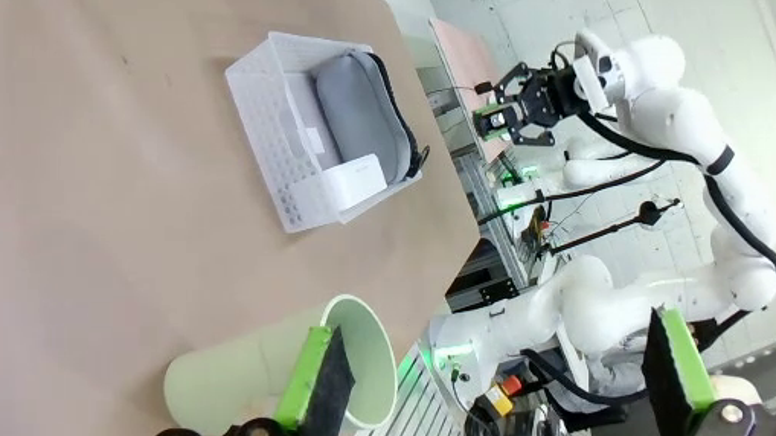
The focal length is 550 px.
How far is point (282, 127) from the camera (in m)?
0.55
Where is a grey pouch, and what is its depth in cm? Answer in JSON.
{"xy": [357, 102], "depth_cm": 73.2}
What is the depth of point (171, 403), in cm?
34.1
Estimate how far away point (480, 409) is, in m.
1.16
